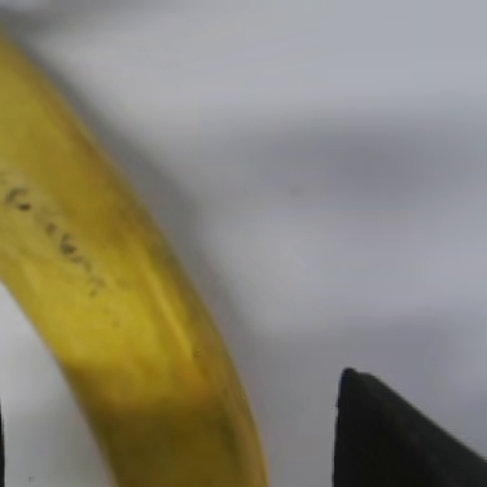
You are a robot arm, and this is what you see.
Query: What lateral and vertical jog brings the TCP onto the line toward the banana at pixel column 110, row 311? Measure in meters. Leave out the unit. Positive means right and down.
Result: -0.011, -0.018
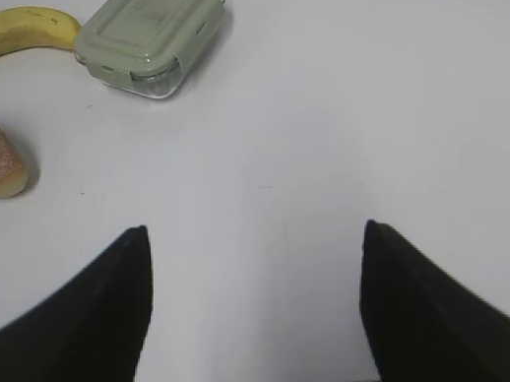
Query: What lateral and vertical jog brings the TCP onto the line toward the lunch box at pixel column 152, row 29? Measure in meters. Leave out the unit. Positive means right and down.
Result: -0.085, -0.001
